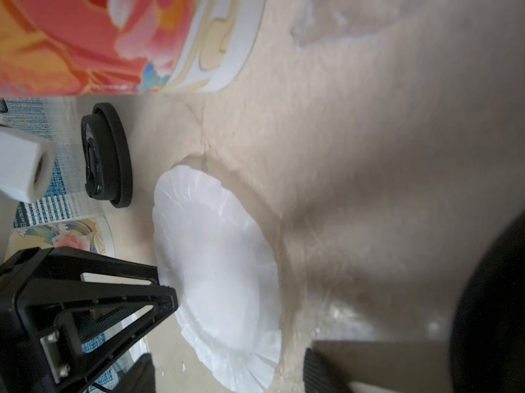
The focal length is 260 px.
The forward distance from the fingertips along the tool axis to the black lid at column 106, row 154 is 15.6 cm.
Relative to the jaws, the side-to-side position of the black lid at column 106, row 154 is 10.7 cm to the left.
